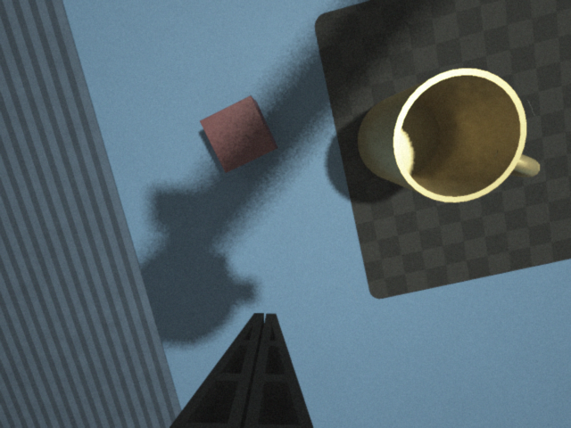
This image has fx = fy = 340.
Input: distance from the mug @ (x=448, y=136) to the cube @ (x=238, y=134)?
Output: 16.3 centimetres
Input: How much distance separates the camera from the mug @ (x=448, y=136)?
Output: 26.7 centimetres
Input: which is nearer, the cube @ (x=238, y=134) or point (x=434, y=303)
Output: The cube @ (x=238, y=134)
Input: At what distance from the camera does point (x=267, y=306) appear?
Output: 32.3 centimetres
Input: How far back from the lens is point (x=261, y=90)?
Output: 28.2 centimetres
Input: the depth at point (x=434, y=413)?
Output: 34.3 centimetres
